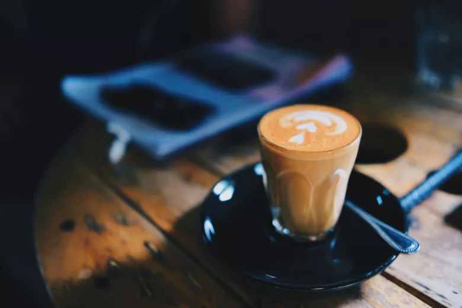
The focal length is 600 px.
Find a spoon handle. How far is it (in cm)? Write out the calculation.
Position in the image: (387, 231)
Edges: (345, 202), (416, 251)
Apparent size = √((416 − 345)² + (251 − 202)²) = 86 px
Physical size ≈ 5.8 cm
Depth = focal length × physical size ÷ apparent size = 600 × 5.8 ÷ 86 = 40.5 cm
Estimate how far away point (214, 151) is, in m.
0.557
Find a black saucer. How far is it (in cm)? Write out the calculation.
Position in the image: (285, 256)
Edges: (202, 224), (397, 254)
Apparent size = √((397 − 202)² + (254 − 224)²) = 197 px
Physical size ≈ 13.7 cm
Depth = focal length × physical size ÷ apparent size = 600 × 13.7 ÷ 197 = 41.7 cm
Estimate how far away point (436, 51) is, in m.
0.657
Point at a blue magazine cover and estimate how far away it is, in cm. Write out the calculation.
Position in the image: (198, 92)
Edges: (70, 102), (350, 64)
Apparent size = √((350 − 70)² + (102 − 64)²) = 283 px
Physical size ≈ 30.6 cm
Depth = focal length × physical size ÷ apparent size = 600 × 30.6 ÷ 283 = 64.9 cm
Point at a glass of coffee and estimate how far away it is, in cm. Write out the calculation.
Position in the image: (307, 167)
Edges: (301, 240), (312, 105)
Apparent size = √((312 − 301)² + (240 − 105)²) = 135 px
Physical size ≈ 9.4 cm
Depth = focal length × physical size ÷ apparent size = 600 × 9.4 ÷ 135 = 41.8 cm
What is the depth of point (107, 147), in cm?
56.3
